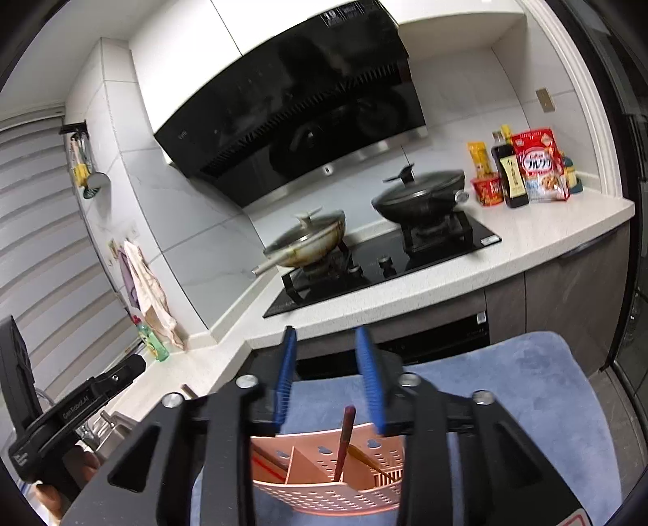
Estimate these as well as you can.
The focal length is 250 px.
**In this image, which is closer: the spot at pixel x=374, y=102 or the dark red chopstick at x=344, y=443?
A) the dark red chopstick at x=344, y=443 B) the spot at pixel x=374, y=102**
A) the dark red chopstick at x=344, y=443

**Looking at this photo, is the spot at pixel x=258, y=456 or the spot at pixel x=305, y=145 farther from where the picture was taken?
A) the spot at pixel x=258, y=456 B) the spot at pixel x=305, y=145**
B) the spot at pixel x=305, y=145

**what is distance of the spot at pixel x=452, y=253 to the camera
A) 16.6 centimeters B) 60.7 centimeters C) 31.8 centimeters**
B) 60.7 centimeters

**For this photo, is the spot at pixel x=122, y=316 or the spot at pixel x=274, y=269 closer to the camera?
A) the spot at pixel x=274, y=269 B) the spot at pixel x=122, y=316**
B) the spot at pixel x=122, y=316

**Could you tell me how far apart the spot at pixel x=452, y=253 and the dark red chopstick at x=344, y=443 really are?
A) 89.1 centimeters B) 56.2 centimeters**
B) 56.2 centimeters

**Please verify whether the lens is less than 200 centimeters from the spot at pixel x=265, y=127.
A) Yes B) No**
A) Yes

**Length of the straight line joining the spot at pixel x=258, y=456 and the spot at pixel x=305, y=145?
A) 48.5 centimeters B) 187.8 centimeters C) 95.5 centimeters**
C) 95.5 centimeters

